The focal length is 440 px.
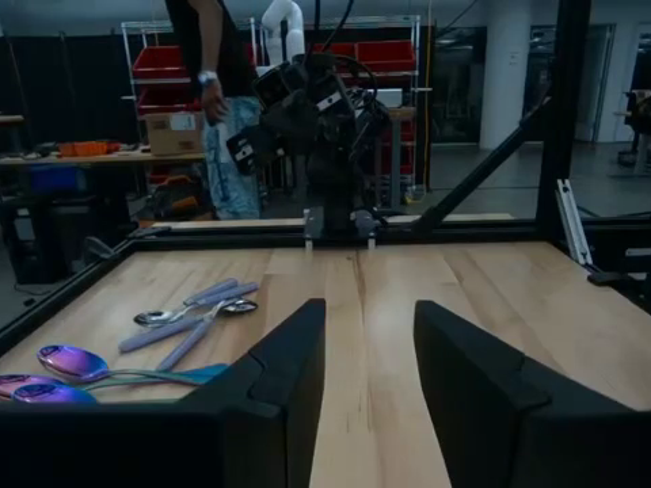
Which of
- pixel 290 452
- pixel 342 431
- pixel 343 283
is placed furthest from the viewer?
pixel 343 283

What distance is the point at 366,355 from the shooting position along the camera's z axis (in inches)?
17.60

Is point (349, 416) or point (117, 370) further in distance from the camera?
point (117, 370)

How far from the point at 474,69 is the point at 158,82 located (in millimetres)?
3380

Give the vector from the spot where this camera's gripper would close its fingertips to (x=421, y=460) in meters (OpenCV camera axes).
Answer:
(0.057, 0.138, 0.208)

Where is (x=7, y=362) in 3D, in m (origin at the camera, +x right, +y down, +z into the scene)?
(-0.331, 0.124, 0.461)

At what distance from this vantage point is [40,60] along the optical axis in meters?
3.76

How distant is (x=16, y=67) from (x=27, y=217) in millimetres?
1798

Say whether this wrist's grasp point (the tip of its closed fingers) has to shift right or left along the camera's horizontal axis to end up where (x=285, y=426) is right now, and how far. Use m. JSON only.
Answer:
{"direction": "left", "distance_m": 0.019}

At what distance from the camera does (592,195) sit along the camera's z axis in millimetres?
3763

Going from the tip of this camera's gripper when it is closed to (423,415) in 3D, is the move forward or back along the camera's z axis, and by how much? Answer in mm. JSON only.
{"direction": "forward", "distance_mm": 252}

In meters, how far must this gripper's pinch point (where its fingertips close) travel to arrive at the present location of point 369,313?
0.43

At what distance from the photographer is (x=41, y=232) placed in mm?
2754

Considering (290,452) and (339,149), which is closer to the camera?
(290,452)

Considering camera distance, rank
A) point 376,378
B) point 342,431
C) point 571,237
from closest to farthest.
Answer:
point 342,431
point 376,378
point 571,237

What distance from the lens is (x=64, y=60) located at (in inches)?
148.44

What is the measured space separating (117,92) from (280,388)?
4.37m

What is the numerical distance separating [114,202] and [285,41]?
1530 mm

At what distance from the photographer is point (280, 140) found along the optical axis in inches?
22.07

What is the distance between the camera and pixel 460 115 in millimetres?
5067

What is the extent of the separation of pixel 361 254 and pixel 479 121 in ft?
16.09

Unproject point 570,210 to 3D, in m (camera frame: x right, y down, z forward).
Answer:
(0.396, -0.054, 0.696)

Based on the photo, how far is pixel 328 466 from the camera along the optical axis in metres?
0.32

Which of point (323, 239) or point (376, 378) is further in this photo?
point (323, 239)

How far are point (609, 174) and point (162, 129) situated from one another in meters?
4.31

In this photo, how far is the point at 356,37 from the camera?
4165 millimetres

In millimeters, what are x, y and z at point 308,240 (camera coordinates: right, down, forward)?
(-29, -6, 770)
